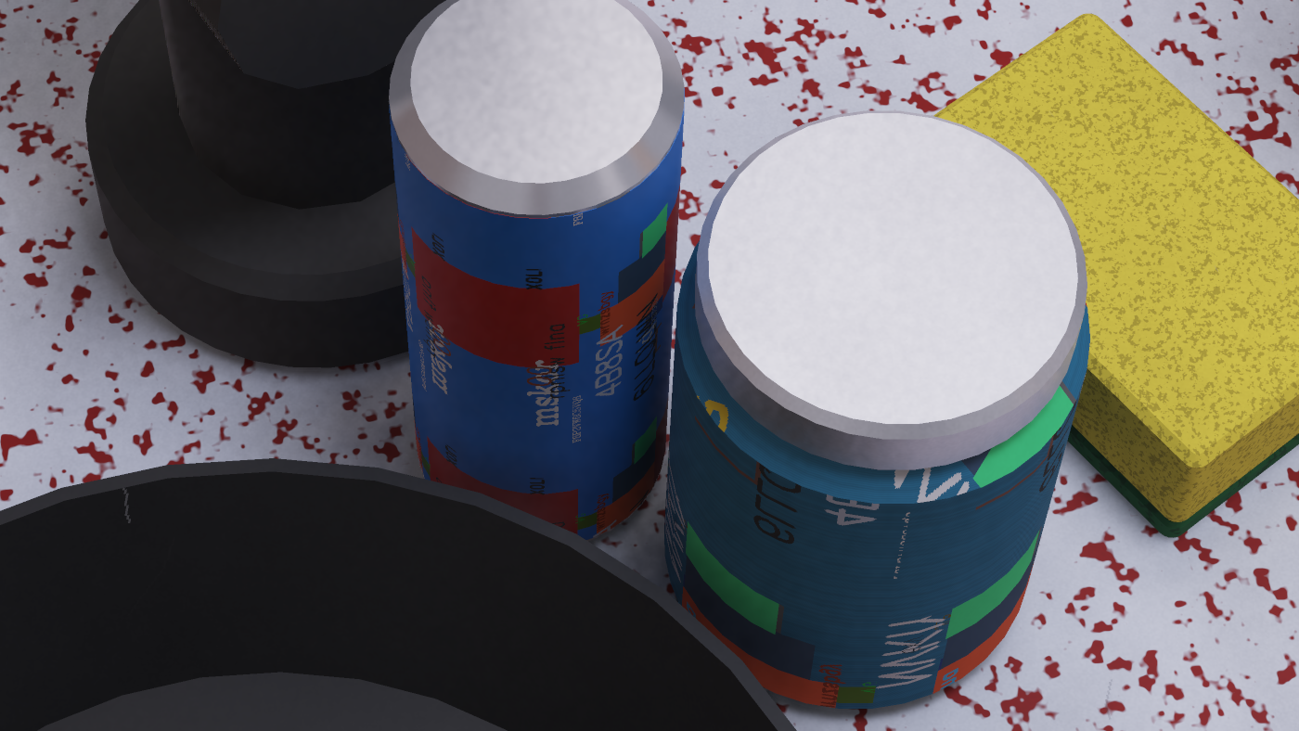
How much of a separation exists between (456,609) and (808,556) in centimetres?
8.1

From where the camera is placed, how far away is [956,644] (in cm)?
63.2

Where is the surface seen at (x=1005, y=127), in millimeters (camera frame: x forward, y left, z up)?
(688, -77, 51)

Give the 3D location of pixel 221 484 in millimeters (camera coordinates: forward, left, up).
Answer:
(627, 84, -23)

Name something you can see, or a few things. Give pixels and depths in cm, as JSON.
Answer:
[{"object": "sponge", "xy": [1160, 270], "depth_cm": 67.0}, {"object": "can", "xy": [540, 250], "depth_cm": 56.7}]

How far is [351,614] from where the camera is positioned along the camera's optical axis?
0.64 m

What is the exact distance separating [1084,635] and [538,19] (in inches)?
7.26

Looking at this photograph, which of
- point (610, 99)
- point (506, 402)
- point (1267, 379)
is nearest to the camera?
point (610, 99)

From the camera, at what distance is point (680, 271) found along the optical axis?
70.7 cm

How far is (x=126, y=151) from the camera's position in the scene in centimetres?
67.7

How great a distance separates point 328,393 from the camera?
688 millimetres

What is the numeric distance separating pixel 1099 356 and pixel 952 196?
90 millimetres

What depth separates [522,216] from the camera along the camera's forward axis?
55.8cm

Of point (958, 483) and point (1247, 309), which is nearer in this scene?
point (958, 483)

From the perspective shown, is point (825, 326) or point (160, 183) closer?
point (825, 326)

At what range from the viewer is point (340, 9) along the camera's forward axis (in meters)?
0.59

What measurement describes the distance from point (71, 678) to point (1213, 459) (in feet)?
0.77

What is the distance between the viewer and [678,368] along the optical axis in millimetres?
594
